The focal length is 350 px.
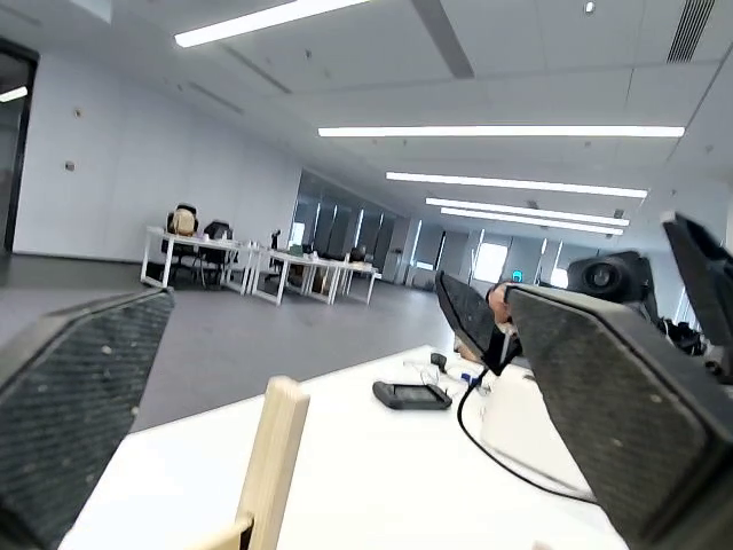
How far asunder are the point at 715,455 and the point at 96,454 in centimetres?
9.9

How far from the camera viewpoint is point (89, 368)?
63 millimetres

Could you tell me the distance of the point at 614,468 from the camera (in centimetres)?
6.2

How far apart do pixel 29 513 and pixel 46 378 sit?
0.021 metres

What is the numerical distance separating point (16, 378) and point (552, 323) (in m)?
0.097

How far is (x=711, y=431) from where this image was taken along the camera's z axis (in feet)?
0.150

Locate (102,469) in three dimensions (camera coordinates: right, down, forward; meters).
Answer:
(-0.050, 0.035, 0.067)

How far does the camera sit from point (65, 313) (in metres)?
0.064

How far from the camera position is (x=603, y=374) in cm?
6.3

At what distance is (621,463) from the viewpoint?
0.061 meters

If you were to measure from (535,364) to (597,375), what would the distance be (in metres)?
0.021

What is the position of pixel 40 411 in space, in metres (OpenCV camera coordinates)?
(-0.050, 0.019, 0.053)

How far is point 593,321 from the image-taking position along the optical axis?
65 millimetres

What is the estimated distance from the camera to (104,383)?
67 millimetres

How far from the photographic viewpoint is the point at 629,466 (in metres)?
0.059

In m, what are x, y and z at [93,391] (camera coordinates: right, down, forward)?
(-0.049, 0.019, 0.064)
